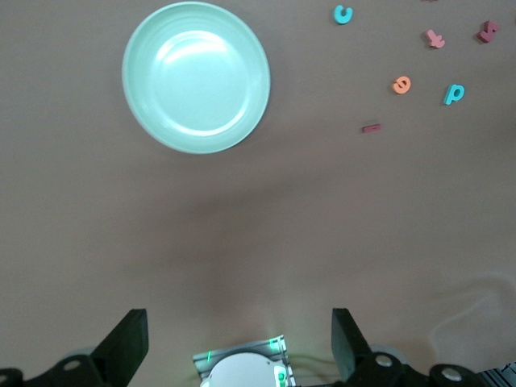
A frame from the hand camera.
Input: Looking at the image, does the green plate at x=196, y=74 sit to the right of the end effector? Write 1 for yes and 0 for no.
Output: 0
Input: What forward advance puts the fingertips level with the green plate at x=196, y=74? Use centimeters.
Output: 29.5 centimeters.
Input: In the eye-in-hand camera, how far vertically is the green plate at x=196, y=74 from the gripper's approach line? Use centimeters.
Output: Up by 21.0 centimeters.
